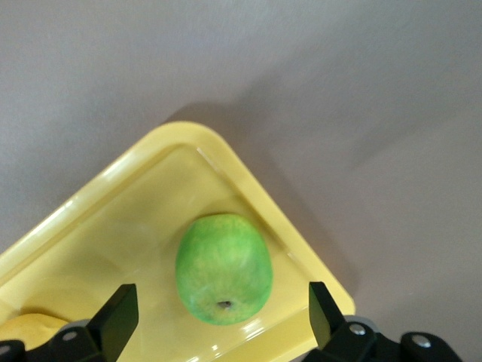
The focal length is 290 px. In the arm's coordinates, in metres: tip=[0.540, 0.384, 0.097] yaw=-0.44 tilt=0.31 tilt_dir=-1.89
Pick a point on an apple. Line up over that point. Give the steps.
Apple: pixel (224, 268)
Spot straight below the gripper: (224, 236)
Error right in the image ≈ 0.000 m
Error up in the image ≈ -0.013 m
Image right, in the arm's axes = (cos(yaw), sin(yaw)) = (cos(-0.44), sin(-0.44)) = (0.905, -0.426)
Image up, in the arm's axes = (-sin(yaw), cos(yaw)) = (0.426, 0.905)
Move = error right × image right + error up × image up = 0.000 × (0.905, -0.426) + (-0.013) × (0.426, 0.905) = (-0.006, -0.012) m
Target = tip + move = (0.540, 0.384) + (-0.006, -0.012) = (0.534, 0.372) m
Distance to move = √((-0.006)² + (-0.012)²) = 0.013 m
Lined up already (within 0.02 m)? 0.013 < 0.02, so yes
